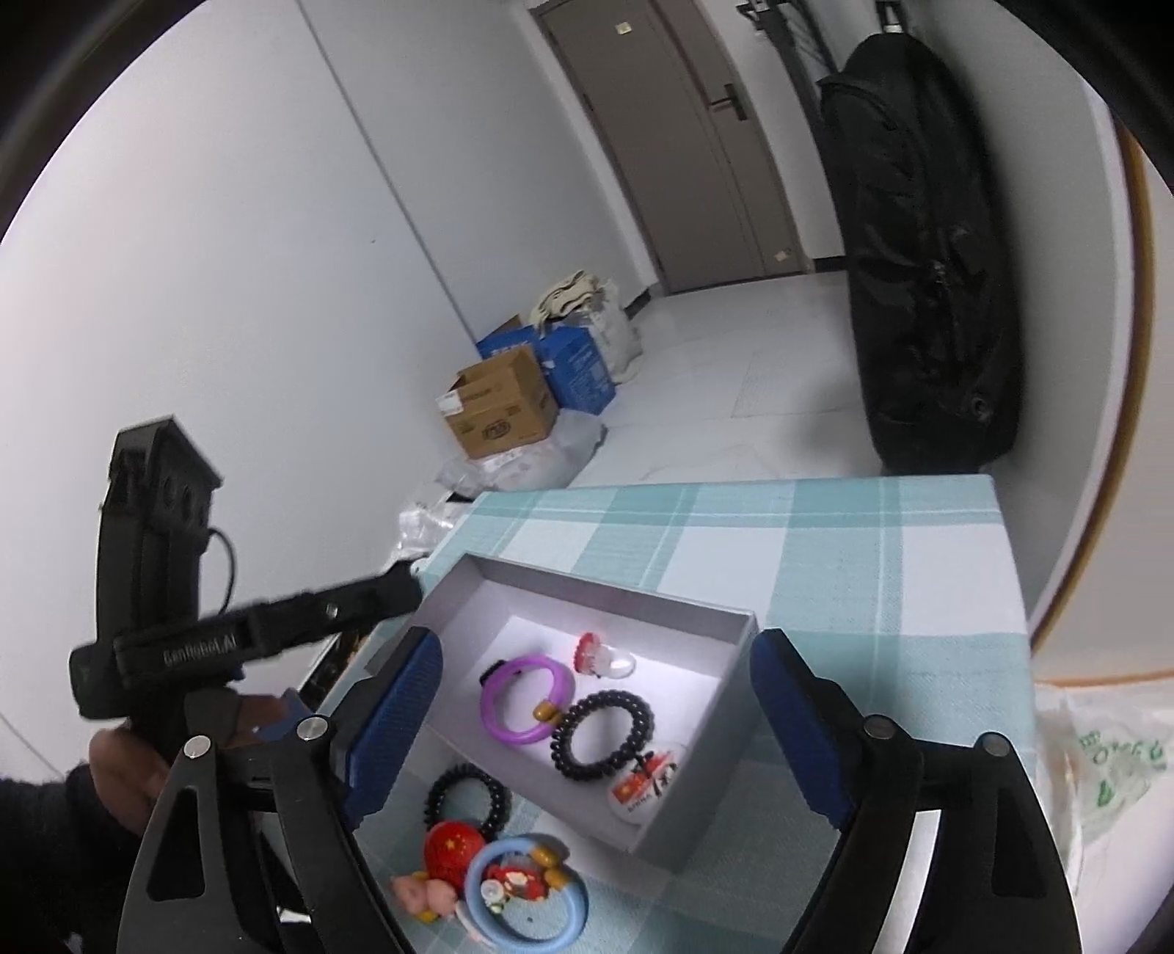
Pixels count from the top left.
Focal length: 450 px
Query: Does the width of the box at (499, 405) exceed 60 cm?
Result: No
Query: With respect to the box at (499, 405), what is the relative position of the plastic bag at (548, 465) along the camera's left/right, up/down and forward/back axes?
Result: 13.2 cm right, 16.1 cm down, 0.7 cm forward
